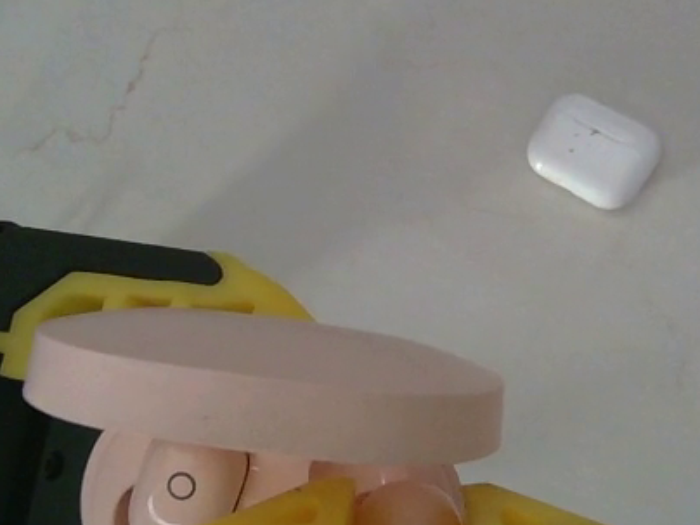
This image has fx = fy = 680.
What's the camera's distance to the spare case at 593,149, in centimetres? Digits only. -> 31.6
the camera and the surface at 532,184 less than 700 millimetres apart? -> yes
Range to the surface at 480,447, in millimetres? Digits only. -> 78
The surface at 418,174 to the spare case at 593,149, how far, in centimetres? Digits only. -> 9.8
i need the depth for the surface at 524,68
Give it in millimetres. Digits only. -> 358
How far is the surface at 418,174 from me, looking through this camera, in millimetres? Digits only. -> 375
